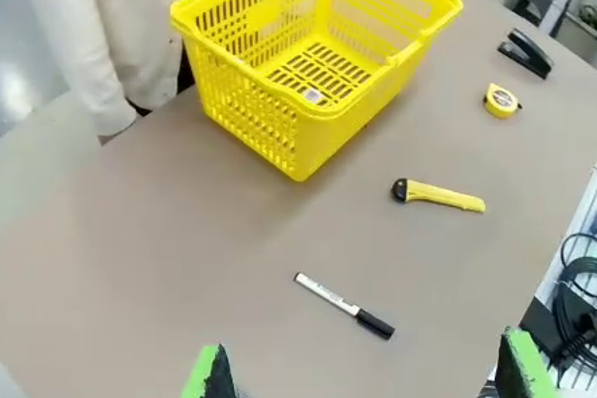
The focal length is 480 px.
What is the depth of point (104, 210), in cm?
57.2
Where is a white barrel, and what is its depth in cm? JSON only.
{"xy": [344, 305], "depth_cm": 57.9}
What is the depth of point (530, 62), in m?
0.92
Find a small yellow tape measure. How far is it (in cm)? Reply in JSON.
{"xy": [503, 100], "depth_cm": 83.8}
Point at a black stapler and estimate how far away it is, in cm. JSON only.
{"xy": [525, 50], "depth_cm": 91.8}
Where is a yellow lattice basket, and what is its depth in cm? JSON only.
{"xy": [312, 47], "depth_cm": 80.9}
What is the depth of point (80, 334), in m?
0.49
